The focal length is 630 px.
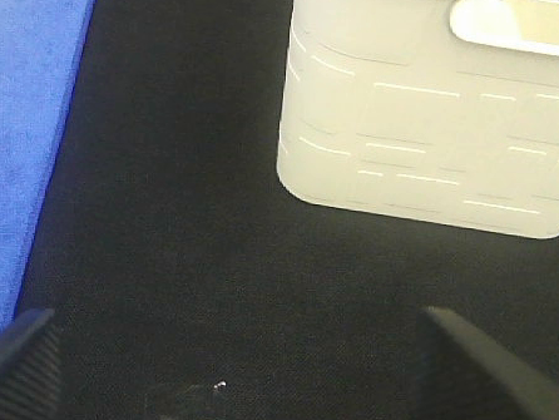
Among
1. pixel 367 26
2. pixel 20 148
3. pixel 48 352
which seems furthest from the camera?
pixel 20 148

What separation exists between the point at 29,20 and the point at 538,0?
39.6 centimetres

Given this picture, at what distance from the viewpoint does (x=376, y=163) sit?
39.6cm

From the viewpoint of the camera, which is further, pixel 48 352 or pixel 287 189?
pixel 287 189

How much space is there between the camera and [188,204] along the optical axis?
423mm

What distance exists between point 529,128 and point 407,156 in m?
0.068

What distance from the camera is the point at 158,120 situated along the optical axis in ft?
1.521

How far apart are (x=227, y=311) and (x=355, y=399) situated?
3.48 inches

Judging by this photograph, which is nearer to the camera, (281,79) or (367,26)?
(367,26)

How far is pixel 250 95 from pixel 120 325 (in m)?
0.217

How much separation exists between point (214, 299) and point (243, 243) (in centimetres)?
4.5

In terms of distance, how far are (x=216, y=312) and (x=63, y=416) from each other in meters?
0.102

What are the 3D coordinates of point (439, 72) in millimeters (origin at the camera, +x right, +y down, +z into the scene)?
(82, -71, 330)

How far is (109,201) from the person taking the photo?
0.414m

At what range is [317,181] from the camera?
0.417m

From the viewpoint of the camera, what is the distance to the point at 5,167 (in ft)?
1.366

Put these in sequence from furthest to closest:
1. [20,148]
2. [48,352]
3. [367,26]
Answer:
[20,148] > [367,26] > [48,352]

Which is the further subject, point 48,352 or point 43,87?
point 43,87

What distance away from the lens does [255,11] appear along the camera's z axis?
560mm

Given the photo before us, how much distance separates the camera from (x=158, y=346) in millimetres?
360

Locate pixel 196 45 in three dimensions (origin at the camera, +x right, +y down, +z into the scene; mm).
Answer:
(-70, -138, 521)

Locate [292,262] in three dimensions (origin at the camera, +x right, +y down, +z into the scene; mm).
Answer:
(8, 34, 409)

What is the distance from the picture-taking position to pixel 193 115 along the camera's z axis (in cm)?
47.3
